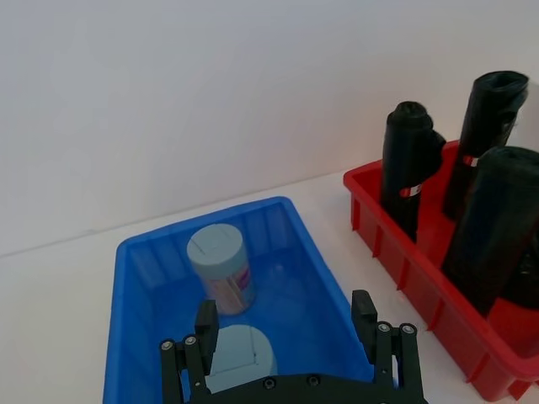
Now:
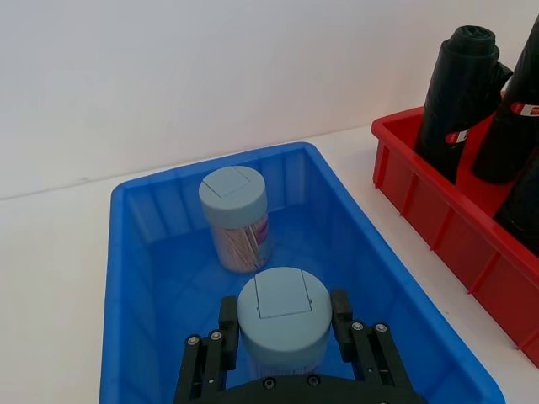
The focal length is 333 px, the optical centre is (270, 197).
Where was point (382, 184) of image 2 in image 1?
[358, 227]
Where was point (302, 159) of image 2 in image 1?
[281, 211]
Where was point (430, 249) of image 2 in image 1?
[397, 289]
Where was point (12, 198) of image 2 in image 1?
[35, 247]
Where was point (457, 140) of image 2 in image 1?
[410, 194]
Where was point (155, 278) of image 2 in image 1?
[155, 320]
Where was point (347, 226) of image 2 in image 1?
[314, 275]
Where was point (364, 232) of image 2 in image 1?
[324, 282]
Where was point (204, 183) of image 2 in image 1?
[191, 240]
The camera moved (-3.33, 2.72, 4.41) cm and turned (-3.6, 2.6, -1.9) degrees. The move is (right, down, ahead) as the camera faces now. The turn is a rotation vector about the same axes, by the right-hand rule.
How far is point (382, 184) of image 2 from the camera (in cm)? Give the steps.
Same point in image 1: (358, 227)
Lens distortion: small
Without the rotation = (358, 227) rotated by (3.6, -2.6, 1.9) degrees = (341, 208)
Parallax in x = 341 - 382 = -41 px
Pixels from centre = 341 - 270 = 71 px
Depth = (focal length * move right - pixels from centre * move ahead) / parallax = (333 * (-3.33) - 71 * 4.41) / (-41) = (-1108.89 - 313.11) / (-41) = -1422 / (-41) = 34.7 cm
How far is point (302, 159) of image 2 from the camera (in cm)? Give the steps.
Same point in image 1: (281, 211)
Lens distortion: small
Without the rotation = (281, 211) rotated by (3.6, -2.6, 1.9) degrees = (266, 190)
Parallax in x = 266 - 302 = -36 px
Pixels from centre = 266 - 270 = -4 px
Depth = (focal length * move right - pixels from centre * move ahead) / parallax = (333 * (-3.33) - (-4) * 4.41) / (-36) = (-1108.89 - (-17.64)) / (-36) = -1091.25 / (-36) = 30.3 cm
